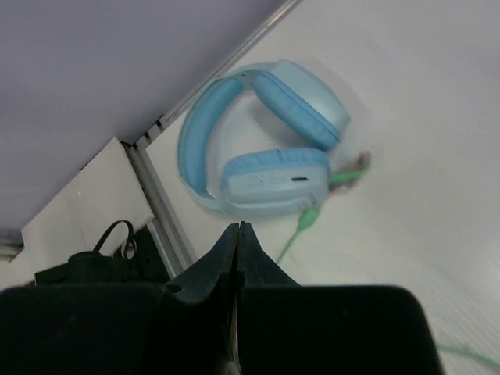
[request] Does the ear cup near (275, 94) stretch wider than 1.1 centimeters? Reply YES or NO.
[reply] YES
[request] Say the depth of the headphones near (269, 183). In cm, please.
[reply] Maybe 28.0 centimeters.
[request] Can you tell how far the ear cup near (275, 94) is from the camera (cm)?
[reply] Somewhere near 29.9 centimeters.
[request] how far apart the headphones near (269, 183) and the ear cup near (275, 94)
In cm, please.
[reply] ~8.9 centimeters
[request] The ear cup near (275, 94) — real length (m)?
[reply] My estimate is 0.104 meters.
